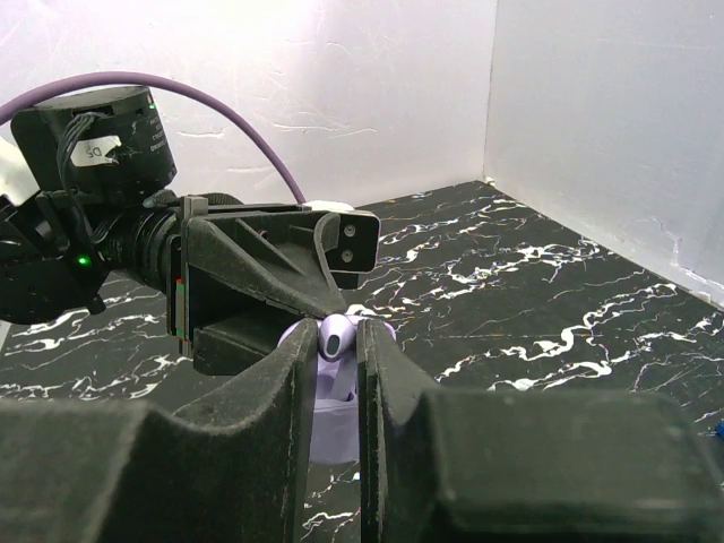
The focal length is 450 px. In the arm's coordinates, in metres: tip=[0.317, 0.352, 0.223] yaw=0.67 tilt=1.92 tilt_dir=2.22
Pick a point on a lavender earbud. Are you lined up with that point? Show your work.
Lavender earbud: pixel (337, 336)
Spot straight below the gripper: (338, 325)
Gap right in the image ~ 0.000 m
Gap up in the image ~ -0.005 m
Image right, in the arm's axes = (cos(yaw), sin(yaw)) = (cos(0.67), sin(0.67)) = (0.784, 0.621)
Image up, in the arm's axes = (-sin(yaw), cos(yaw)) = (-0.621, 0.784)
Move = gap right * image right + gap up * image up = 0.000 * (0.784, 0.621) + (-0.005) * (-0.621, 0.784) = (0.003, -0.004) m
Target = tip + move = (0.317, 0.352) + (0.003, -0.004) = (0.320, 0.348) m
Distance to move = sqrt(0.003**2 + (-0.004)**2) = 0.005 m
Lined up (within 0.02 m)? 0.005 < 0.02, so yes
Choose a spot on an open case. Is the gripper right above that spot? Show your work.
Open case: pixel (333, 428)
Spot straight below the gripper: (338, 325)
Gap right in the image ~ -0.003 m
Gap up in the image ~ -0.017 m
Image right, in the arm's axes = (cos(yaw), sin(yaw)) = (cos(0.67), sin(0.67)) = (0.784, 0.621)
Image up, in the arm's axes = (-sin(yaw), cos(yaw)) = (-0.621, 0.784)
Move = gap right * image right + gap up * image up = -0.003 * (0.784, 0.621) + (-0.017) * (-0.621, 0.784) = (0.008, -0.015) m
Target = tip + move = (0.317, 0.352) + (0.008, -0.015) = (0.325, 0.337) m
Distance to move = sqrt(0.008**2 + (-0.015)**2) = 0.017 m
Lined up (within 0.02 m)? 0.017 < 0.02, so yes
